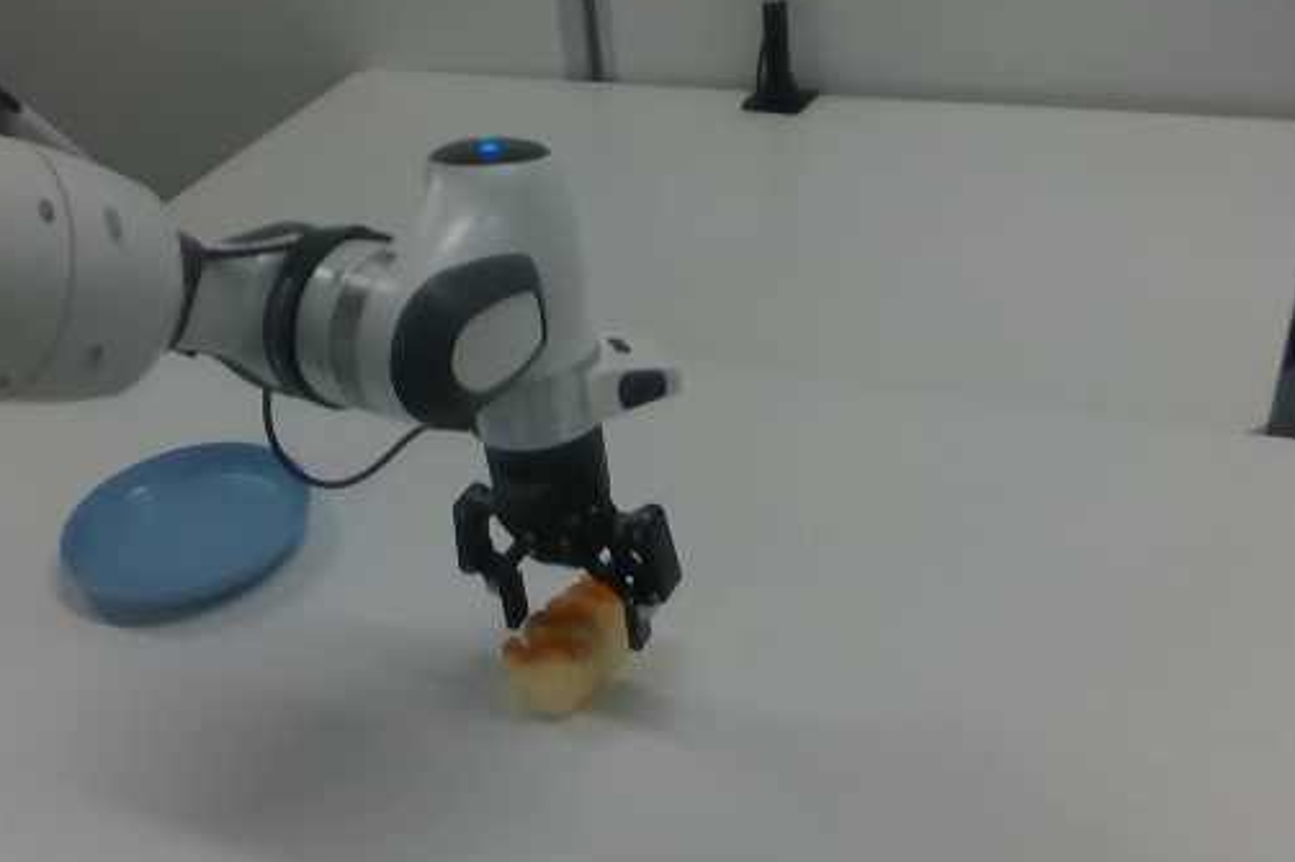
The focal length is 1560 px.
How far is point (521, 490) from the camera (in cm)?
94.8
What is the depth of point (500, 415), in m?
0.916
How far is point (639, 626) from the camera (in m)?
1.006
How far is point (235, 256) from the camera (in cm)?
85.1
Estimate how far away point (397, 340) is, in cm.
80.1
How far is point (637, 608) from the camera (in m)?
0.991
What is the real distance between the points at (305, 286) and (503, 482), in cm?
18.8
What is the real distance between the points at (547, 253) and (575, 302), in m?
0.044
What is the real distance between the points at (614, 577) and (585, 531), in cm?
3.5
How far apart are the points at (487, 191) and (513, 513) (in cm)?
21.7
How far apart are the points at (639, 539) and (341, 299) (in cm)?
25.4
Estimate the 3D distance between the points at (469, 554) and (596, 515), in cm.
10.7
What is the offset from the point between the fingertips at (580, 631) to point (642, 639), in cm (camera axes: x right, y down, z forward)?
3.9, 0.1, -3.2
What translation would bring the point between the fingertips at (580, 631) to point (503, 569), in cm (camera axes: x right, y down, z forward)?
-5.1, -4.3, -1.6
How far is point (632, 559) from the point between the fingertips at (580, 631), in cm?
7.4
